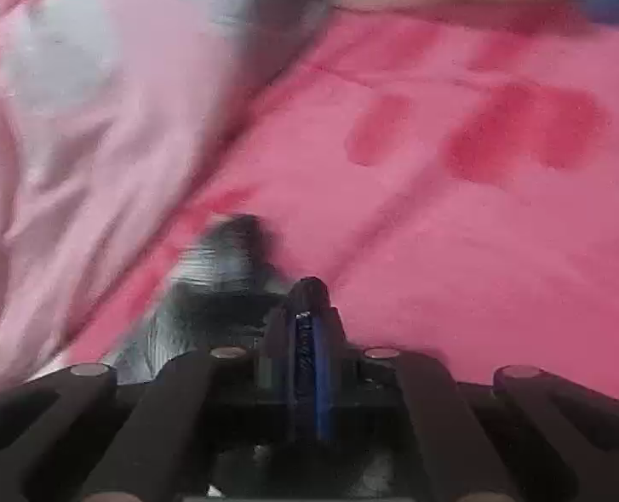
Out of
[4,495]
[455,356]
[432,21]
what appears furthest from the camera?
[432,21]

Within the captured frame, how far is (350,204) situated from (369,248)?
37 mm

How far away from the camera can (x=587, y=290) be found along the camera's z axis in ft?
0.534

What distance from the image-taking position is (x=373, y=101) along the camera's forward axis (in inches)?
12.94

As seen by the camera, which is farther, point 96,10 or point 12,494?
point 96,10

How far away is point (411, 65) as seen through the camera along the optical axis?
31.9 centimetres

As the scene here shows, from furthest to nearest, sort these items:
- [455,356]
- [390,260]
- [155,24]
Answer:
[155,24] > [390,260] > [455,356]

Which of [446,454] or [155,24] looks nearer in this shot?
[446,454]

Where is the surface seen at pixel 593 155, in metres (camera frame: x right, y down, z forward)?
(0.091, -0.029, 0.189)

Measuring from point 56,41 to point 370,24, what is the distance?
255 mm

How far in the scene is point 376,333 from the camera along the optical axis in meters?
0.218

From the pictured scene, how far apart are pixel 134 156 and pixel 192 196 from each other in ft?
0.176

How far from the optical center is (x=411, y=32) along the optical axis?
343 millimetres

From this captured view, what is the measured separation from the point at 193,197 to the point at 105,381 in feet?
1.134

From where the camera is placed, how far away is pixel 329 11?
1.487ft

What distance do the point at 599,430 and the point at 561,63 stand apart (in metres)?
0.188

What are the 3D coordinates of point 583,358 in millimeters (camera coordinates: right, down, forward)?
(69, 29, 151)

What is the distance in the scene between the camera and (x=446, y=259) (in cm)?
21.5

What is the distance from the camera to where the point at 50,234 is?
45.6cm

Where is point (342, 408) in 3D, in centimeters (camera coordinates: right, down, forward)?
(0.5, 2.5, 9.8)

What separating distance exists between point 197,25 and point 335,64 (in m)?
0.116

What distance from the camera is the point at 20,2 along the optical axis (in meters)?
0.490

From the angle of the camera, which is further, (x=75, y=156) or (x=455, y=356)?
(x=75, y=156)
